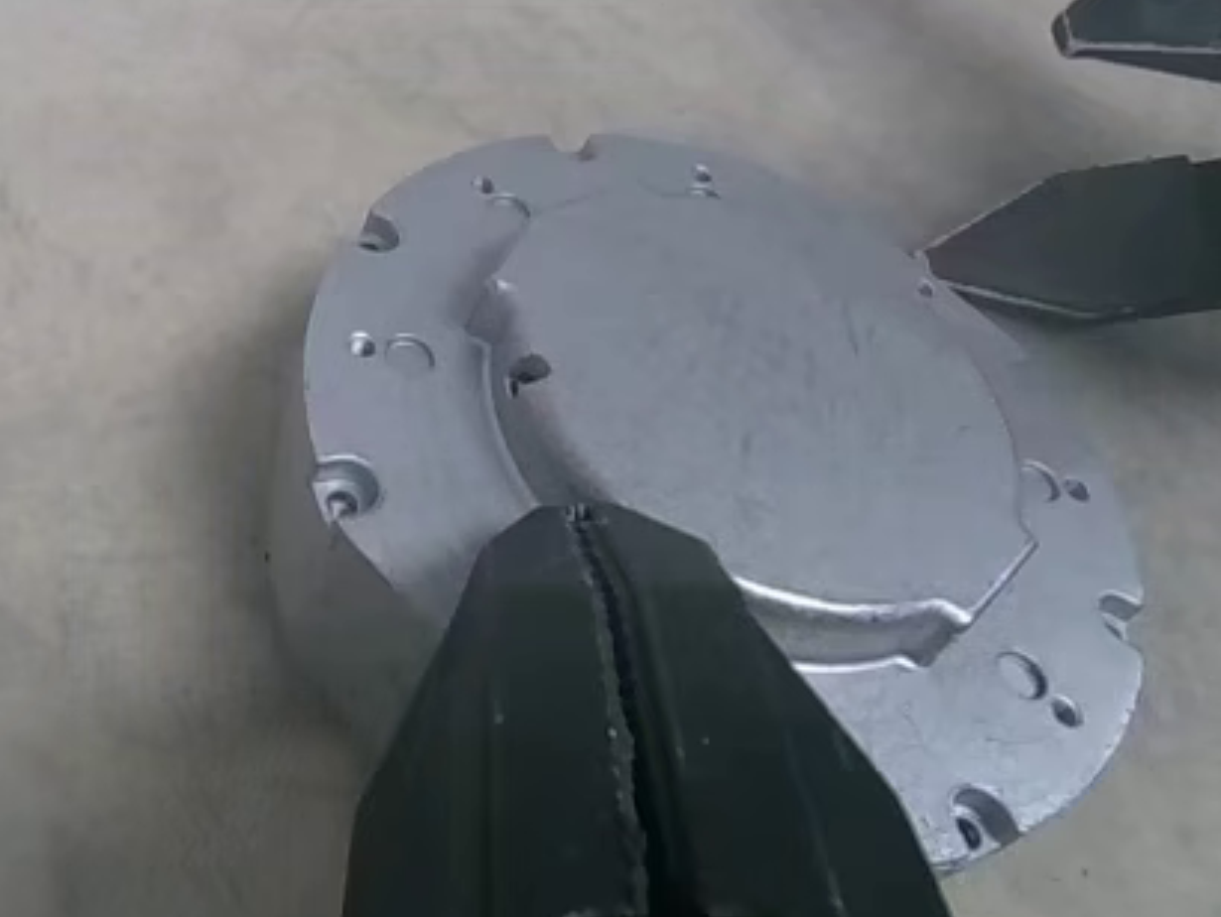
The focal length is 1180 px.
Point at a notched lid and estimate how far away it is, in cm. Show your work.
Location: (746, 364)
Edge pixels: (296, 378), (1142, 589)
Span in the image = √((1142 − 296)² + (589 − 378)²) = 872 px
True span ≈ 9.0 cm
Depth = focal length × true span ÷ span in the image = 1180 × 9.0 ÷ 872 = 12.2 cm
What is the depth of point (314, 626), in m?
0.114
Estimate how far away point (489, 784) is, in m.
0.063
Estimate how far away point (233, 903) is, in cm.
11.1
